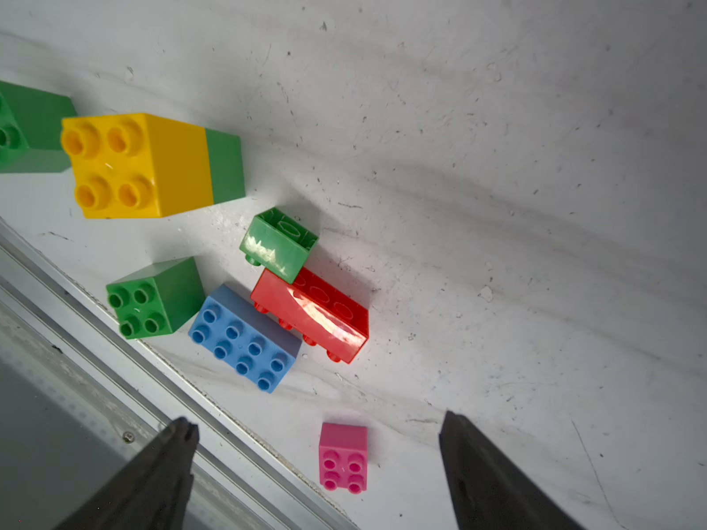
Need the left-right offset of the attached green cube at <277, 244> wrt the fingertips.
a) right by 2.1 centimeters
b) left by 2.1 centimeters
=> b) left by 2.1 centimeters
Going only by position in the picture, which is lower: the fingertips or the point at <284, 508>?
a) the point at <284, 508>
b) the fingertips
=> a) the point at <284, 508>
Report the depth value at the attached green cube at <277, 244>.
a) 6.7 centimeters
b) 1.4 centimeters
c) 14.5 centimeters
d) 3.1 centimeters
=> c) 14.5 centimeters
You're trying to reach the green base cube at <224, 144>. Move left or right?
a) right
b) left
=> b) left
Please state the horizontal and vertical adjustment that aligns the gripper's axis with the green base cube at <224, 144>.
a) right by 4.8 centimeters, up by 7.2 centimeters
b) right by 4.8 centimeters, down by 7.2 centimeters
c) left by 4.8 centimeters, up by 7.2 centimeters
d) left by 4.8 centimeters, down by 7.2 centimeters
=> c) left by 4.8 centimeters, up by 7.2 centimeters
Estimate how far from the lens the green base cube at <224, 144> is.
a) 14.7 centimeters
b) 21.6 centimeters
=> a) 14.7 centimeters
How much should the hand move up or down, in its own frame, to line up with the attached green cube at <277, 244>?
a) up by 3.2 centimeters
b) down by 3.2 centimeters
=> a) up by 3.2 centimeters
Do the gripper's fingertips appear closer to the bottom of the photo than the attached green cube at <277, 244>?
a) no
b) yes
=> b) yes
